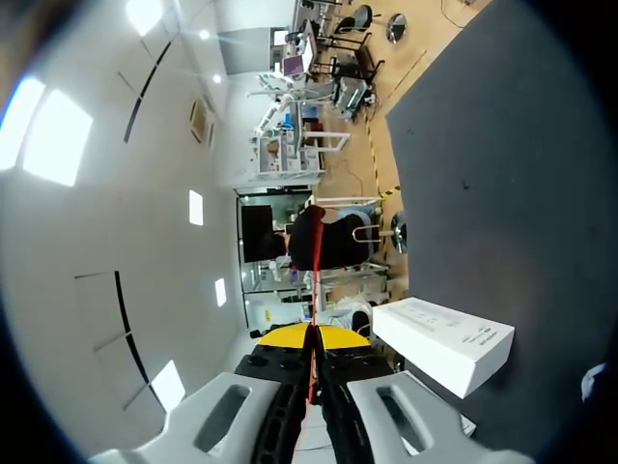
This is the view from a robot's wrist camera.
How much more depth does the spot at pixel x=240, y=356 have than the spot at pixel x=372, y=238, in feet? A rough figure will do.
8 feet
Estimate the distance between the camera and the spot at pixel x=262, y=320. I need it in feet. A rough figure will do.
17 feet
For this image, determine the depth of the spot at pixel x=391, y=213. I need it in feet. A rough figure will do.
6 feet
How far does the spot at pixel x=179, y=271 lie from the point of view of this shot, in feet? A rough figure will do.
8 feet
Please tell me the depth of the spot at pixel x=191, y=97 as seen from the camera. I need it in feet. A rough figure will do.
8 feet
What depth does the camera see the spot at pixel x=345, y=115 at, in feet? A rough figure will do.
8 feet
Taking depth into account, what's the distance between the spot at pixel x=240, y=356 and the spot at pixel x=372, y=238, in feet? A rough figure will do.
14 feet
